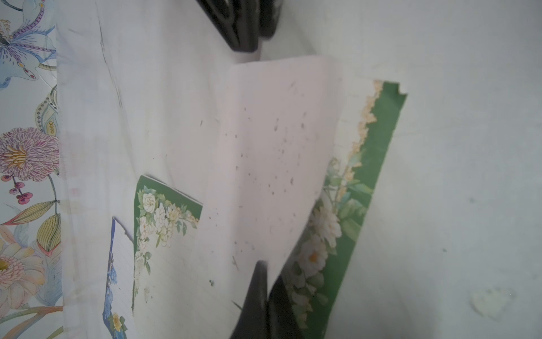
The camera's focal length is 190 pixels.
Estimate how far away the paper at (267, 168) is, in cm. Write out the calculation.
Real span: about 12.4 cm
Edges: (239, 304), (291, 58)
Span in the image = sqrt((291 - 239)^2 + (304 - 58)^2) = 251 px
Distance = focal length * real span / span in the image = 190 * 12.4 / 251 = 9.4 cm
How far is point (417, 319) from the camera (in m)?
0.067
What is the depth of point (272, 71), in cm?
9.3
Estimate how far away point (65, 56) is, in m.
0.300
